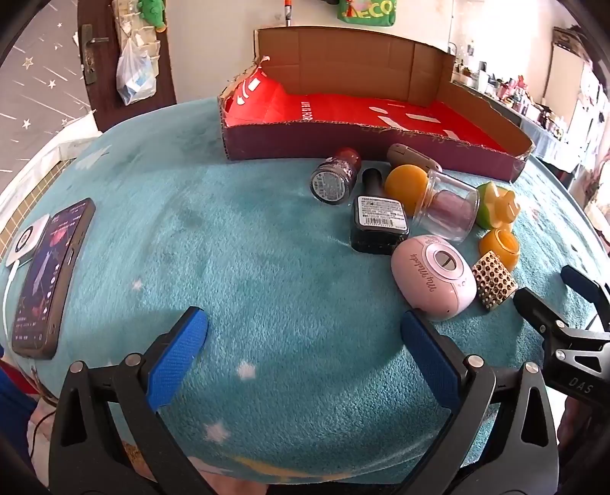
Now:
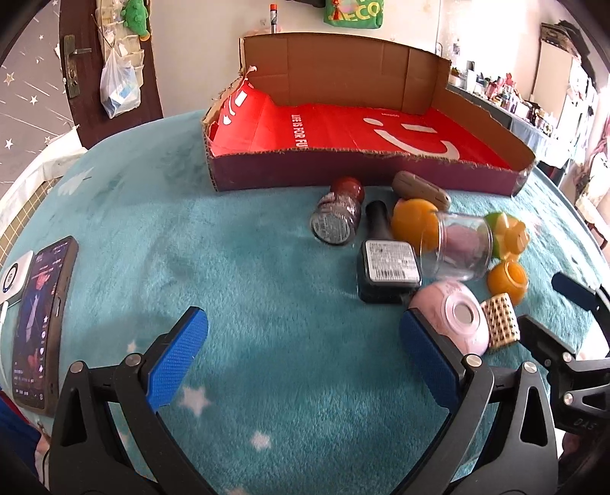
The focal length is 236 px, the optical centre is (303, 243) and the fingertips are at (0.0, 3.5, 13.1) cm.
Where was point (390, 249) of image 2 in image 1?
[381, 204]
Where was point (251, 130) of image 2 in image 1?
[262, 111]
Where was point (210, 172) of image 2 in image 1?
[224, 142]
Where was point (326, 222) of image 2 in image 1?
[324, 181]
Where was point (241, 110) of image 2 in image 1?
[254, 94]
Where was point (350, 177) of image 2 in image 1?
[349, 148]
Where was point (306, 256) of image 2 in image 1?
[304, 210]
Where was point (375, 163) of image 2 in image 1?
[372, 137]
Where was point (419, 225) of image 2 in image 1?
[409, 188]
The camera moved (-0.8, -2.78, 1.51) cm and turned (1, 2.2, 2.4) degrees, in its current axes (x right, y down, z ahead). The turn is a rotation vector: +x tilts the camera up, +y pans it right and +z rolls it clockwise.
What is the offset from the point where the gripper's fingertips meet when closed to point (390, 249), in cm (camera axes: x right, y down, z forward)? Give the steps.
Match in image 1: (381, 204)
Lens distortion: too large to triangulate
Depth by eye: about 13.0 cm
Right of the camera: about 5.1 cm
Down from the camera: about 0.4 cm
Offset = (right, down, depth) - fingertips = (5.1, 0.4, 13.0) - (0.0, 3.5, 13.1) = (5.1, -3.1, -0.1) cm
Would closing now pinch that exact spot? no
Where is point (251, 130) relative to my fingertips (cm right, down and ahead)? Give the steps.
Match in image 1: (262, 111)
Lens distortion: too large to triangulate
Depth by eye: about 23.4 cm
Right of the camera: about -5.7 cm
Down from the camera: about -12.5 cm
Offset = (right, down, depth) - fingertips = (-5.7, -12.5, 23.4) - (0.0, 3.5, 13.1) = (-5.7, -16.0, 10.3) cm
Would closing now pinch that exact spot? no
